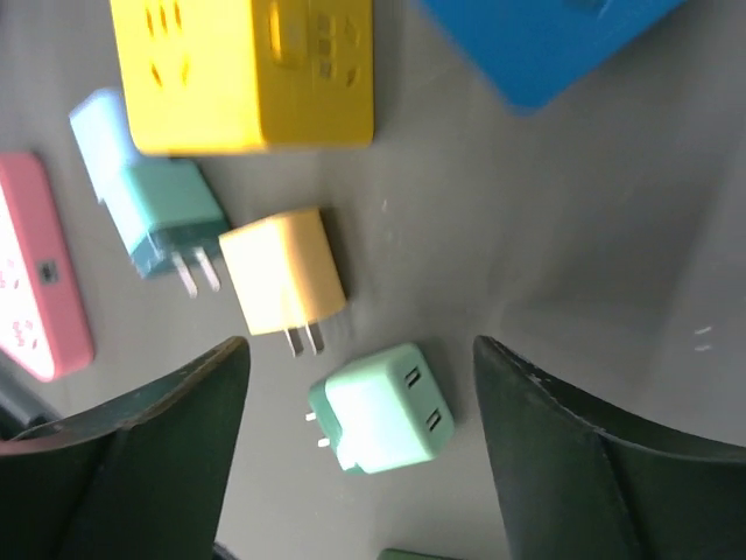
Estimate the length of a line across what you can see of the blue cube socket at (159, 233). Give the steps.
Physical span: about 4.5 cm
Opposite edges: (126, 249), (220, 207)
Apparent span = sqrt((220 - 126)^2 + (249 - 207)^2) = 103 px
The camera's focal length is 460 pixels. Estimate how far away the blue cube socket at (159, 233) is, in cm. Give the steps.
Distance from the camera = focal length * physical span / apparent span = 460 * 4.5 / 103 = 20.1 cm
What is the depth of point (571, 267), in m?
0.144
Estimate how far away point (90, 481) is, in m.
0.062
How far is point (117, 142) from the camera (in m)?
0.210
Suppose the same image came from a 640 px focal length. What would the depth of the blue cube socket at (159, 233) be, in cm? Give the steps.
Distance from the camera = focal length * physical span / apparent span = 640 * 4.5 / 103 = 28.0 cm
